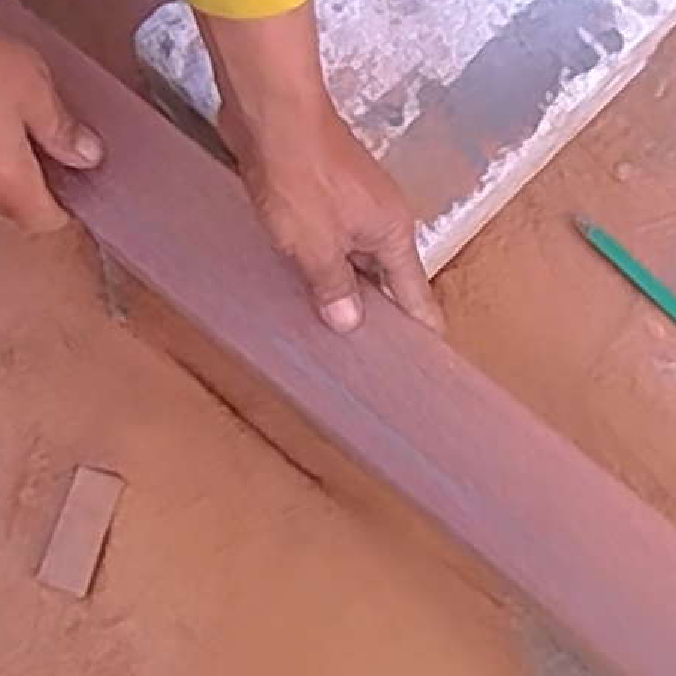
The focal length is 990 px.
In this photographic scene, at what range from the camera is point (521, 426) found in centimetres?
45.0

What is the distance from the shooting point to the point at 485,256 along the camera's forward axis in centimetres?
59.8

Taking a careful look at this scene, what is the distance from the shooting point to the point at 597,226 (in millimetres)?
602

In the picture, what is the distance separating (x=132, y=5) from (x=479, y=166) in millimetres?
301

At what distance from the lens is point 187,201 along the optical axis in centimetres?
47.9

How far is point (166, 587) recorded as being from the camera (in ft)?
1.81

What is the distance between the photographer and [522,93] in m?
0.51

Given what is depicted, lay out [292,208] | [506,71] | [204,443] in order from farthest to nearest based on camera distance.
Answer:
[204,443] > [506,71] > [292,208]

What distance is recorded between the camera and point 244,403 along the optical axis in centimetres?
57.7

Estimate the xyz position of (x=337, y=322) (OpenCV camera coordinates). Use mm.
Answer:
(0, -7, 459)

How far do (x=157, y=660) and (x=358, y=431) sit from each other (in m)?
0.19

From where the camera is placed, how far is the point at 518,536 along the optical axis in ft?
1.46

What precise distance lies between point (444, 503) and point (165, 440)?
18.9cm

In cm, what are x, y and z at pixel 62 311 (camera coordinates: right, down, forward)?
(-16.3, -1.6, 59.3)

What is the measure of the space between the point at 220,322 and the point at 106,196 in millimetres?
84

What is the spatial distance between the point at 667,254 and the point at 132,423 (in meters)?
0.34

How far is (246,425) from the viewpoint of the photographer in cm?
57.2

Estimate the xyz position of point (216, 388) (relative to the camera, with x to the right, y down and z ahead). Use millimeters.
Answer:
(-71, 29, 579)

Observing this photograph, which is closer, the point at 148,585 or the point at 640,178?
the point at 148,585

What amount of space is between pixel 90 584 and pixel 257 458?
11.3 cm

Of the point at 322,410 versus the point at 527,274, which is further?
the point at 527,274

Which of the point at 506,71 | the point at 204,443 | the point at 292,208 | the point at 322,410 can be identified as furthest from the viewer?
the point at 204,443

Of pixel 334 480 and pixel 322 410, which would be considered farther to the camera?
pixel 334 480
